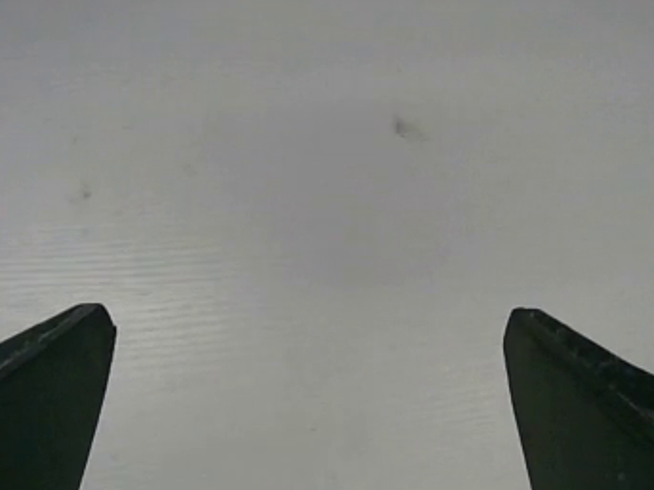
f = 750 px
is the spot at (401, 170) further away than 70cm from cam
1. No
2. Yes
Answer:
1
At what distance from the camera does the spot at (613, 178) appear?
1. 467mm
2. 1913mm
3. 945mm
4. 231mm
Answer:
1
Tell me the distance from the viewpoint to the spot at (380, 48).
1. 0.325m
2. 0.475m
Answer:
2
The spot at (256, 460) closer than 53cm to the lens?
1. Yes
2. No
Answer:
1
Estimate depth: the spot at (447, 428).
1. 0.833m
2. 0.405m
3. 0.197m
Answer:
2
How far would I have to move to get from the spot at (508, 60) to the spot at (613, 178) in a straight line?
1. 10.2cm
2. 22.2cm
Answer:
1
